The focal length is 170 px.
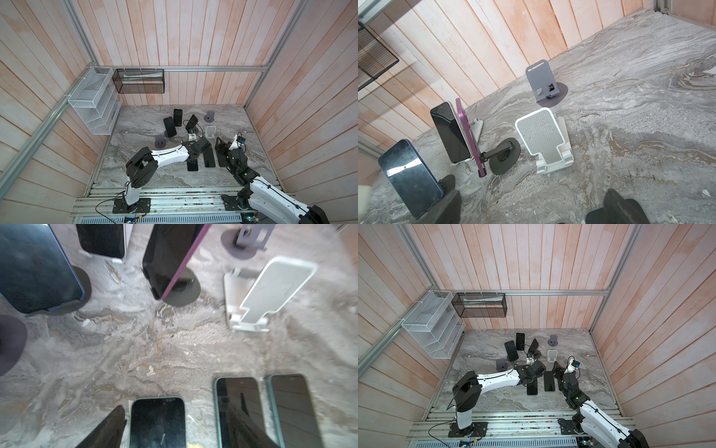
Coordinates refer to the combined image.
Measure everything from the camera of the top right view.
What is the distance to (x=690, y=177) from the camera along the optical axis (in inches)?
8.19

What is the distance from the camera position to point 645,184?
225 millimetres

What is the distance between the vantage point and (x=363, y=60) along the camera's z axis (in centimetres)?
50.7

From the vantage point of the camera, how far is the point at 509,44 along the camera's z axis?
0.527 m

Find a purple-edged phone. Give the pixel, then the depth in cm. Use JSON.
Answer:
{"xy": [470, 135], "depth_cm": 29.2}

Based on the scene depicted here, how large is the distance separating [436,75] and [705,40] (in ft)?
2.350

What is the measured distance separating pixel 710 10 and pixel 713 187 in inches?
16.05

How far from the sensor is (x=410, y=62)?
1.739 ft

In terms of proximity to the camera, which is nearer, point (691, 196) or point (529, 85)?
point (691, 196)

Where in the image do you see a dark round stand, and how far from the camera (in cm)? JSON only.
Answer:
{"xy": [505, 155], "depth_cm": 37.2}

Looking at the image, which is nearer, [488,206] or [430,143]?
[488,206]

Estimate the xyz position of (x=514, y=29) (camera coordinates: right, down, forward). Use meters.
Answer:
(-0.071, -0.240, 0.501)

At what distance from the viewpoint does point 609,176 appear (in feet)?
0.824

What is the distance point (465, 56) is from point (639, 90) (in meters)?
0.500

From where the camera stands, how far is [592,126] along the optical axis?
12.52 inches

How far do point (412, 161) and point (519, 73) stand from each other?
1.264 feet

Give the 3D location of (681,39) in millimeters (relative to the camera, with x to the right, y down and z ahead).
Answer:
(297, -140, 344)

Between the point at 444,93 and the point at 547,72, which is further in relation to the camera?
the point at 444,93

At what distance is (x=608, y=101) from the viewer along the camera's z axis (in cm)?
33.6
